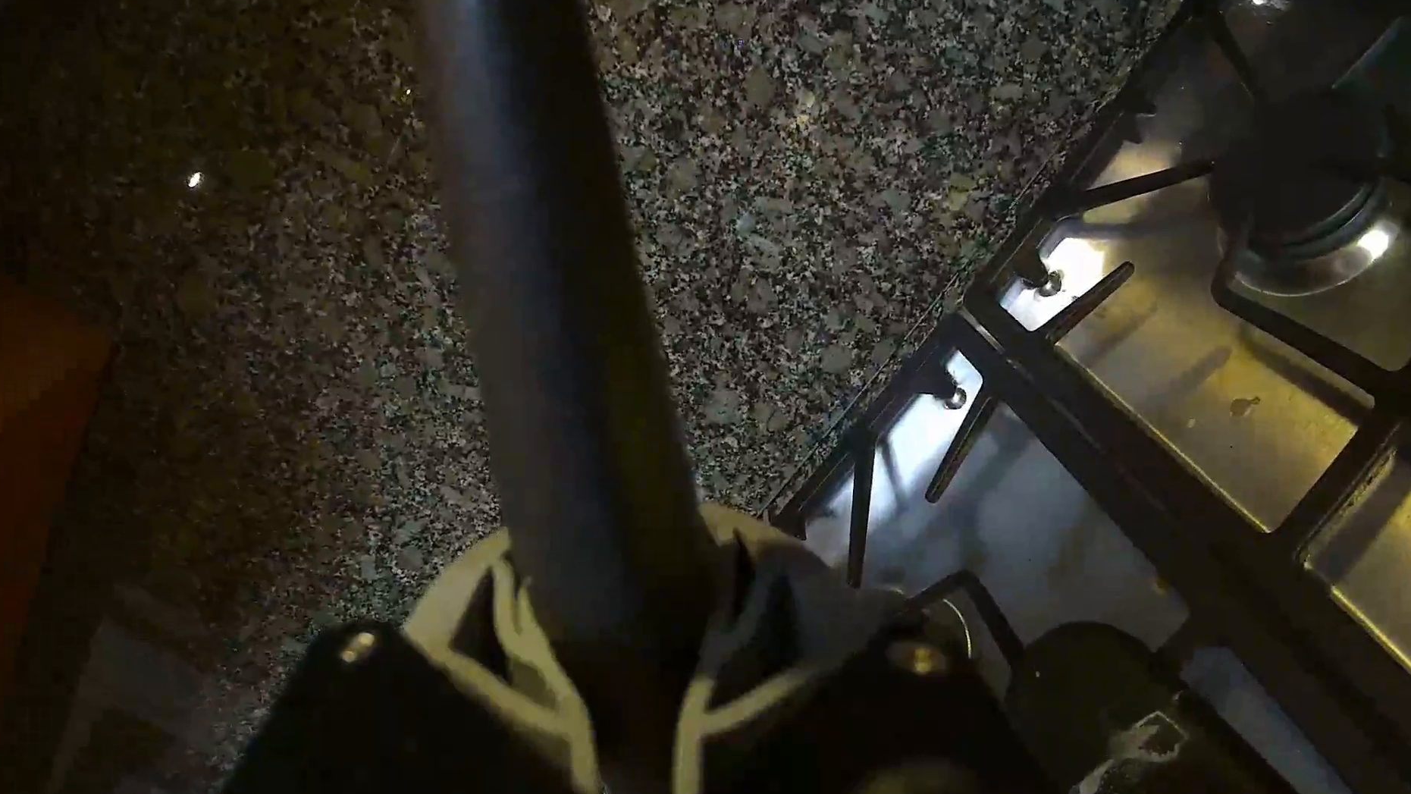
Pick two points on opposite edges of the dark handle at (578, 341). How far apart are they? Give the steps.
Real span ≈ 2.1 cm
Opposite edges: (478, 367), (653, 323)
Apparent span = √((653 − 478)² + (367 − 323)²) = 180 px
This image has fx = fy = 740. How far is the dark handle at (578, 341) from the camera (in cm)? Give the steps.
Distance = focal length × real span ÷ apparent span = 740 × 2.1 ÷ 180 = 8.6 cm
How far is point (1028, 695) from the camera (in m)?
0.141
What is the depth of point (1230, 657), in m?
0.198
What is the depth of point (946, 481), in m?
0.367
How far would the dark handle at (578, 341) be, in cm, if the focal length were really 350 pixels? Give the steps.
Distance = focal length × real span ÷ apparent span = 350 × 2.1 ÷ 180 = 4.1 cm
